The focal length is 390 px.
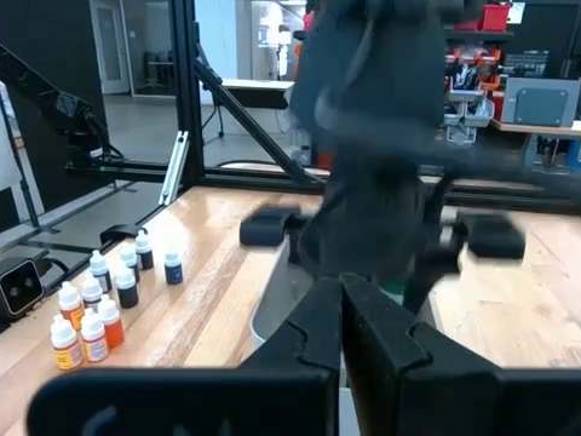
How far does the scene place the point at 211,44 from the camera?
184.22 inches

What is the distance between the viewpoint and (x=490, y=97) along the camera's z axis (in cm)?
209.5

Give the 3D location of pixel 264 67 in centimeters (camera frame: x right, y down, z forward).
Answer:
(-30.8, -180.0, 471.8)

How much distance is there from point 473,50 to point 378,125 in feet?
7.385

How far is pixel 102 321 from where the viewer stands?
34.5cm

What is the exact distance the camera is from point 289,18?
451.7 cm

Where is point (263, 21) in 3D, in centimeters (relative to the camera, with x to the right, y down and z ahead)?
(-31.1, -226.7, 454.6)

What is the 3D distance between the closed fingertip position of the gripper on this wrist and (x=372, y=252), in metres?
0.091

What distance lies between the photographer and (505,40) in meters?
1.980

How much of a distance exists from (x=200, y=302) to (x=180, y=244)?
0.481 ft

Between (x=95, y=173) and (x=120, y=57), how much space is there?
453.3 cm

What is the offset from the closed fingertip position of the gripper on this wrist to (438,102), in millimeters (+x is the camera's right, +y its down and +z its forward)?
(44, -64, 41)

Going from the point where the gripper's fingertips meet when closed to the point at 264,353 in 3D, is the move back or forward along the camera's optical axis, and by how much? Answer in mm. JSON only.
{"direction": "back", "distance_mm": 46}

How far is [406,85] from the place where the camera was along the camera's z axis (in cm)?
14.8

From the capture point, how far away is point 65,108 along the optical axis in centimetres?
72.8

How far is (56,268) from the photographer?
1.517ft

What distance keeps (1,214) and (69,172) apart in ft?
6.057

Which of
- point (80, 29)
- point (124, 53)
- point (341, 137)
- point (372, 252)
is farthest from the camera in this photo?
point (124, 53)

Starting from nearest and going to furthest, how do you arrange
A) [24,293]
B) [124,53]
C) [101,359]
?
[101,359] → [24,293] → [124,53]

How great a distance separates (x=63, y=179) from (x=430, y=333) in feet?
10.109

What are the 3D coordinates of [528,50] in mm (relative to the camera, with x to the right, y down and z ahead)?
(2161, -1522, 3496)

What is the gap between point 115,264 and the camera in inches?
19.68

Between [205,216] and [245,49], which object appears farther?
[245,49]

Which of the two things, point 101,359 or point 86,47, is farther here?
point 86,47

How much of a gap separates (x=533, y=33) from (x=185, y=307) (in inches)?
162.82

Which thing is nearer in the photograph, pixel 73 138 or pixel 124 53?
pixel 73 138

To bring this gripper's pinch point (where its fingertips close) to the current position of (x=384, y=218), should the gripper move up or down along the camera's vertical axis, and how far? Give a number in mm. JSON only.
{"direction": "up", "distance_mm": 19}
